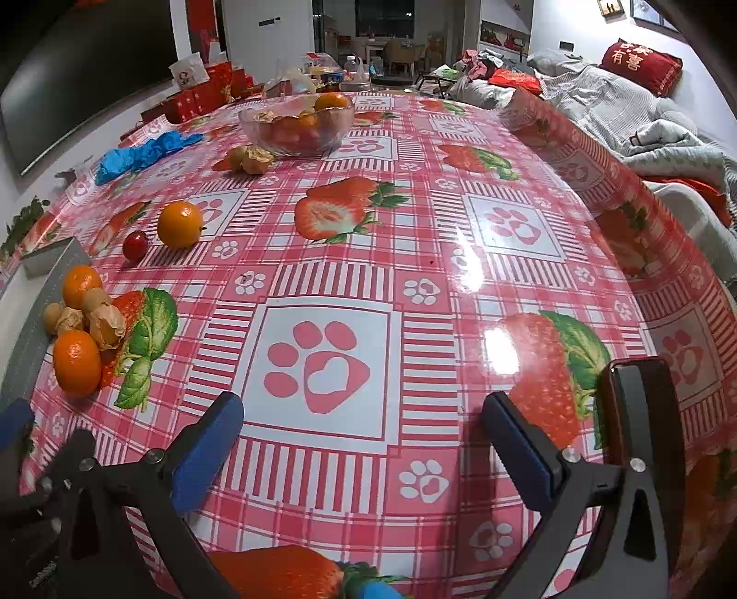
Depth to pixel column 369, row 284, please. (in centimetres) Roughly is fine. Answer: 15 cm
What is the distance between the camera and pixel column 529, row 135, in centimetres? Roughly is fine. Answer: 31 cm
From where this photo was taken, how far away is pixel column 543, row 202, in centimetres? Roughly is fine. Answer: 21 cm
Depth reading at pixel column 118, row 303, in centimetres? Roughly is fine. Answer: 15 cm
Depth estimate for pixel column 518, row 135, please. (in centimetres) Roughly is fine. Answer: 32 cm
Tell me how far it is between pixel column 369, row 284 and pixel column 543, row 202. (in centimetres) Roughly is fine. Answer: 20 cm
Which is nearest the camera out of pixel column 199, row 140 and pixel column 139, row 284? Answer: pixel column 139, row 284
